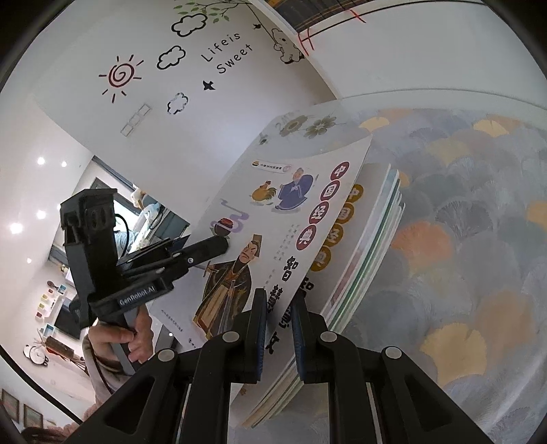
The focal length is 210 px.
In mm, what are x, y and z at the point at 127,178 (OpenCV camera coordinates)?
(-941, -405, 1072)

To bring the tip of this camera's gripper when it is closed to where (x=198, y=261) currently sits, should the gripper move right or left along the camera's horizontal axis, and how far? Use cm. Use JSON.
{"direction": "left", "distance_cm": 6.9}

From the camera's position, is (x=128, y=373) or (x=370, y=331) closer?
(x=370, y=331)

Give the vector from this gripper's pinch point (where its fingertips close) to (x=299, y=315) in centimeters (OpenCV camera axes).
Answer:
(1.1, -0.2, -3.4)

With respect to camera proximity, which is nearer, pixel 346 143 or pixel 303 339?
pixel 303 339

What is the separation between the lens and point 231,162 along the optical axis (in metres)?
1.403

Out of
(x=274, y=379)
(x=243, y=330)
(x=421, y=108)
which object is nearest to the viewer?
(x=243, y=330)

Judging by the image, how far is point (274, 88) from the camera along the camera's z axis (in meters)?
1.383

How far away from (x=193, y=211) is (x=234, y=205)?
1287mm

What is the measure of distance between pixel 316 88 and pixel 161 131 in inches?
55.88

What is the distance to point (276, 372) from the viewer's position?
0.111 meters

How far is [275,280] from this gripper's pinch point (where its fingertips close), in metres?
0.015

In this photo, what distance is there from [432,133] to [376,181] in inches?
6.58

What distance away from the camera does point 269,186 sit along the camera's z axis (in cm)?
20.1

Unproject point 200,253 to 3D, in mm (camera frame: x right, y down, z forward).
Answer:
(-66, 11, 181)

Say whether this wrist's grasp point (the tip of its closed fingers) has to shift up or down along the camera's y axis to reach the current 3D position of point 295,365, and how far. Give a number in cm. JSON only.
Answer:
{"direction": "down", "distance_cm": 3.8}

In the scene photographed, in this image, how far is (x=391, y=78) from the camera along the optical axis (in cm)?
26.2

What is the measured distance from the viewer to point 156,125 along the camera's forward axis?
1.056 m

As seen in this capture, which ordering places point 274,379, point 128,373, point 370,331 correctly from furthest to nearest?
point 128,373
point 370,331
point 274,379

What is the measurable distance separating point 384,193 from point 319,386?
155 mm

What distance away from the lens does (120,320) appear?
15.6 centimetres

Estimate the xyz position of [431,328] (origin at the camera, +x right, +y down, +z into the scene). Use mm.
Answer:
(110, 60, 108)

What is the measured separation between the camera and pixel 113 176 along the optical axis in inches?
127.24

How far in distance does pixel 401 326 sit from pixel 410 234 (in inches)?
3.10

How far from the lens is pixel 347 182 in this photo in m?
0.137

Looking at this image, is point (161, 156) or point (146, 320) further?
point (161, 156)

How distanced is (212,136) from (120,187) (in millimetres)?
3449
